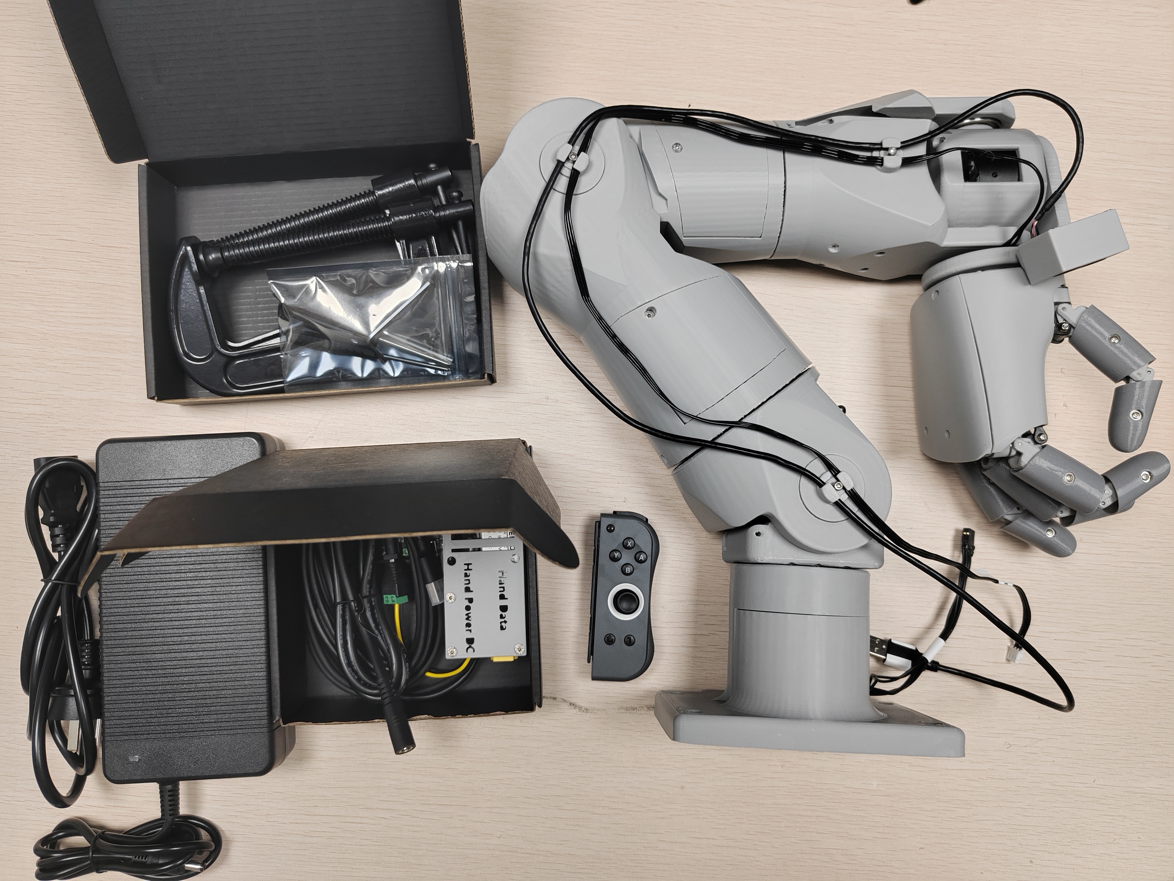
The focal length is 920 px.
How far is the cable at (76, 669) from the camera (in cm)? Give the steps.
Edge pixels: (86, 463), (117, 872)
True size ≈ 25.0 cm
Apparent size = √((117 − 86)² + (872 − 463)²) = 410 px
Depth = focal length × true size / apparent size = 920 × 25.0 / 410 = 56.1 cm
